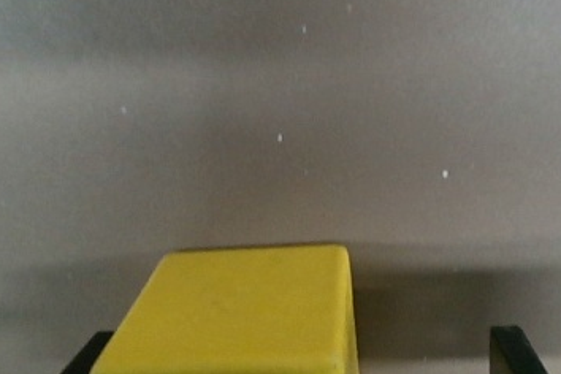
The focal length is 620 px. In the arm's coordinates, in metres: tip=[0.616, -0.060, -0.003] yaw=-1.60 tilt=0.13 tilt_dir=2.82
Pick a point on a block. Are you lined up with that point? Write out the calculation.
Block: pixel (233, 370)
Where the gripper would land: (310, 341)
Error right in the picture ~ -0.010 m
Error up in the picture ~ 0.024 m (measured parallel to the ground, though from here the point appears below the landing spot)
Picture right, in the arm's axes = (cos(yaw), sin(yaw)) = (cos(-1.60), sin(-1.60)) = (-0.029, -1.000)
Picture up, in the arm's axes = (-sin(yaw), cos(yaw)) = (1.000, -0.029)
Move = error right * picture right + error up * picture up = -0.010 * (-0.029, -1.000) + 0.024 * (1.000, -0.029) = (0.024, 0.009) m
New position = tip + move = (0.616, -0.060) + (0.024, 0.009) = (0.640, -0.051) m
Distance to move = sqrt(0.024**2 + 0.009**2) = 0.026 m
Lined up (within 0.02 m)? 0.026 >= 0.02, so no
